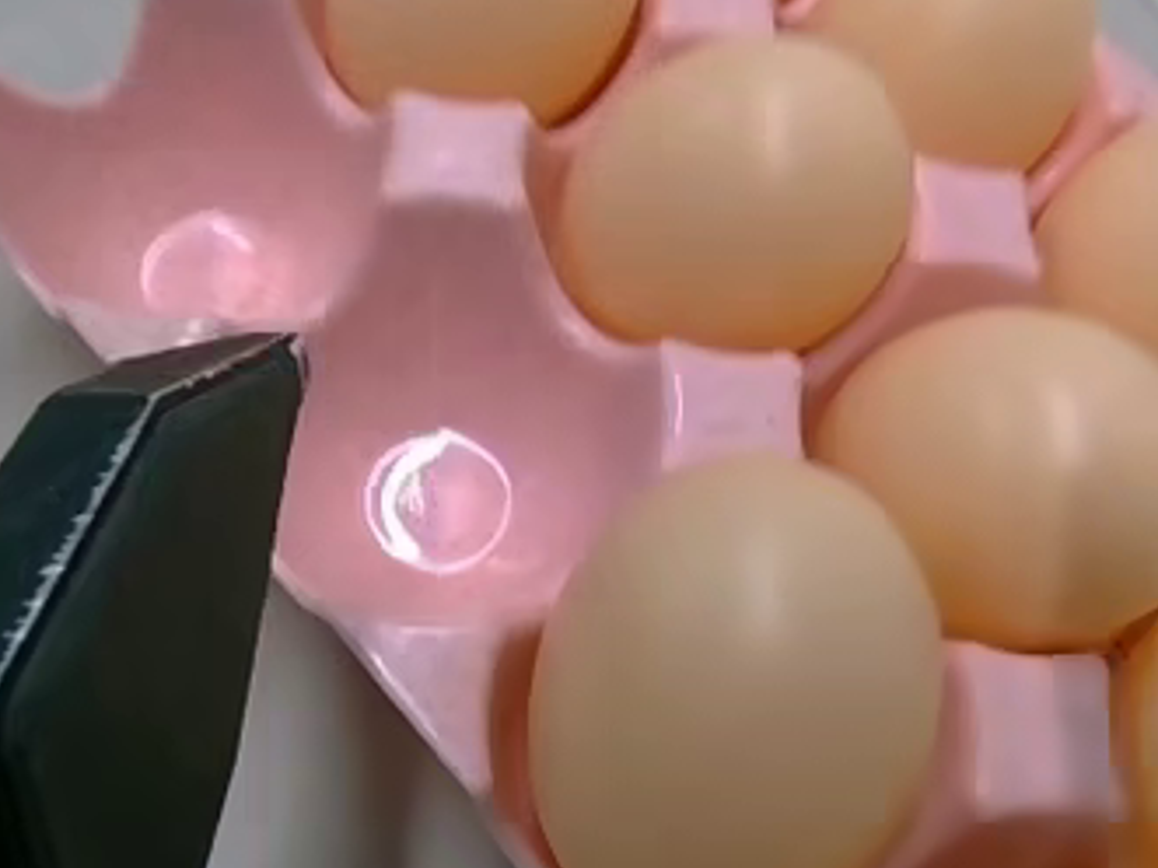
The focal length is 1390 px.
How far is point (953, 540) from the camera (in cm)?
14.1
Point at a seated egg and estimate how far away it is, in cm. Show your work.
Position in the image: (732, 691)
Opposite edges: (551, 618), (928, 769)
Apparent span = √((928 - 551)² + (769 - 618)²) = 406 px
Physical span ≈ 3.7 cm
Distance from the camera = focal length · physical span / apparent span = 1390 · 3.7 / 406 = 12.7 cm
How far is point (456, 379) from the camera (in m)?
0.16
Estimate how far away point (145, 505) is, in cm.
6.9
